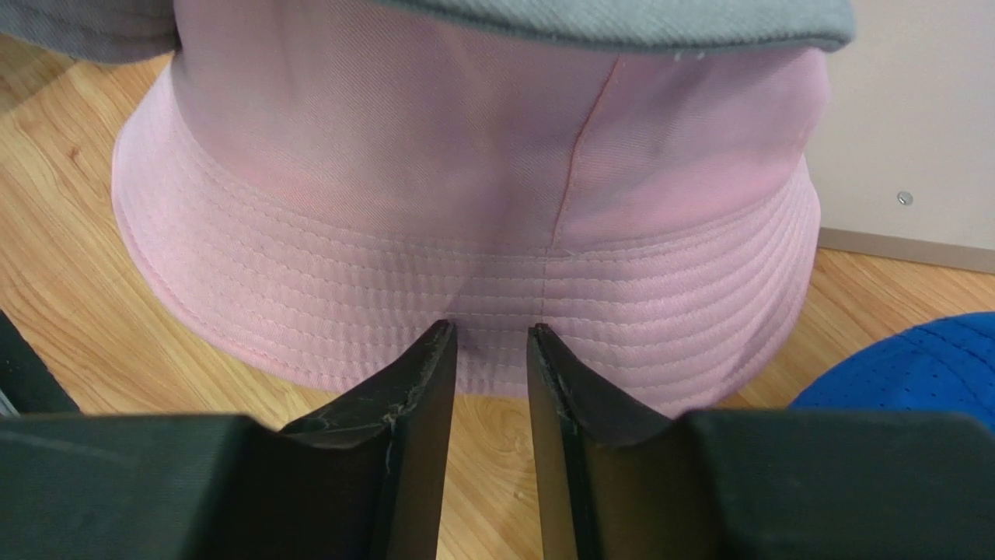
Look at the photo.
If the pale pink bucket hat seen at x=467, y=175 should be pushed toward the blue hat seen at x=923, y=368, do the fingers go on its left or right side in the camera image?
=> left
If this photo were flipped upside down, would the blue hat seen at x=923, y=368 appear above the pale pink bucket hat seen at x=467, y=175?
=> yes
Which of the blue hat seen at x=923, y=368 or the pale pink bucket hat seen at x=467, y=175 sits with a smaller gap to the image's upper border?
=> the pale pink bucket hat
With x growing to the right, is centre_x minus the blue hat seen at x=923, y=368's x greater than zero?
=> no
